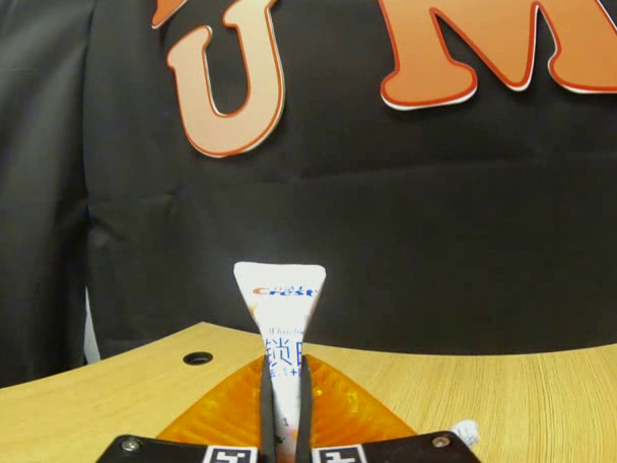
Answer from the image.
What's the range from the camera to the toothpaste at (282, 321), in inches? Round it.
Depth: 6 inches.
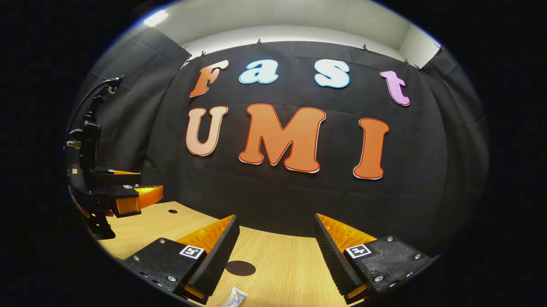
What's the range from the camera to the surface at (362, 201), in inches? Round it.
Depth: 20 inches.
